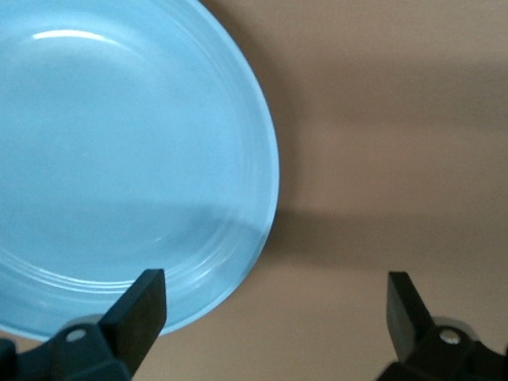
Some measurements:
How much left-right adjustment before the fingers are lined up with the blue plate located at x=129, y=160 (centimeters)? 7.7 centimeters left.
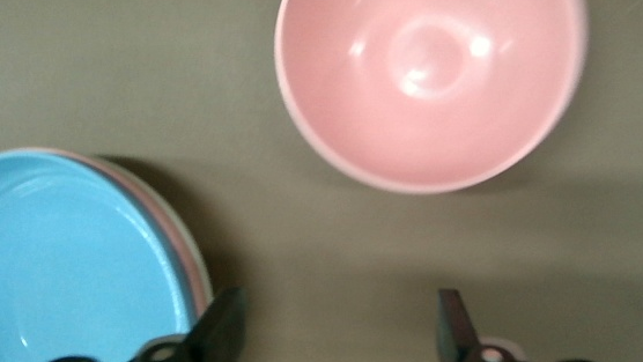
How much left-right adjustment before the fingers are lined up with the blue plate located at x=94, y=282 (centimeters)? 15.7 centimeters left.
